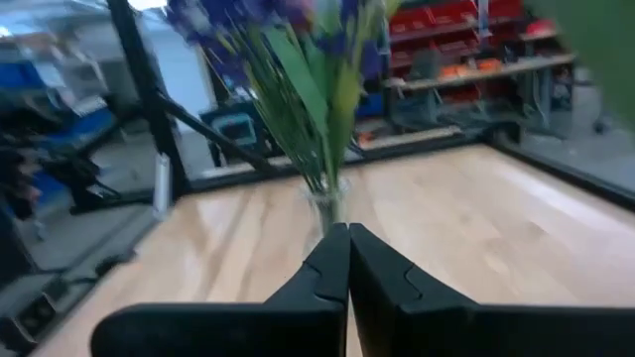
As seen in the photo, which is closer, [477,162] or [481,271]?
[481,271]

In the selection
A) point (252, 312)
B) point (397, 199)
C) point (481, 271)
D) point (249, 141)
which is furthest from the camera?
point (249, 141)

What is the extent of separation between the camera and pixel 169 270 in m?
0.460

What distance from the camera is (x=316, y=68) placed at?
0.262 metres

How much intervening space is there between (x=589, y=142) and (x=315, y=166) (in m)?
3.520

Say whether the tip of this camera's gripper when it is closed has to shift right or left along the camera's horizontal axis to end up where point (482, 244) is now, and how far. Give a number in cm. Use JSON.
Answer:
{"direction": "right", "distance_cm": 19.0}

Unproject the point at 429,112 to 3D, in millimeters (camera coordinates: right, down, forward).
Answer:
(1160, -719, 3381)

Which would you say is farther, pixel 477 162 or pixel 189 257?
pixel 477 162

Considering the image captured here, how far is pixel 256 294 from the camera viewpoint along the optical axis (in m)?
0.378

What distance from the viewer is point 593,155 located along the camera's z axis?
2.574 m

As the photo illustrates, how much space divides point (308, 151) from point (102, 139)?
679 mm

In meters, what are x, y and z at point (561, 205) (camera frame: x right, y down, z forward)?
(0.335, 0.035, 0.441)

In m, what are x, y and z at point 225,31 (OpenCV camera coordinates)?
(-0.078, -0.125, 0.267)

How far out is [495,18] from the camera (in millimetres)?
3588

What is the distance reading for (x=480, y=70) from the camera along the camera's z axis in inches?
116.83

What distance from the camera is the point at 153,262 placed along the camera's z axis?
49.0 centimetres

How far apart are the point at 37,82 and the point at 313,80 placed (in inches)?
160.58

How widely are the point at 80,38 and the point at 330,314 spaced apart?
474.3cm

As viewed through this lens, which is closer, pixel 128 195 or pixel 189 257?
pixel 189 257

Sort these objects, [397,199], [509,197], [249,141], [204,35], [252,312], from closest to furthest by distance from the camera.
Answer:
[252,312], [204,35], [509,197], [397,199], [249,141]

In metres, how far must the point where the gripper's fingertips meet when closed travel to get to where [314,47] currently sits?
0.195

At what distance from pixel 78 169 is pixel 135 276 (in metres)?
0.436

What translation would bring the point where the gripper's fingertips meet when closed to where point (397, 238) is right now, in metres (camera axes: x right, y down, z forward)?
(0.096, 0.061, 0.329)

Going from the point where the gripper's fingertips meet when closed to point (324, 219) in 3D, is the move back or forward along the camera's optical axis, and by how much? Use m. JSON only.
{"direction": "forward", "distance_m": 0.193}

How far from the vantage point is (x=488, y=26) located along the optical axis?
3.612m

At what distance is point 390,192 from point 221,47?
40.1cm

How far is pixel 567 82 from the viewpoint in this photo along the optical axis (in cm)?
350.1
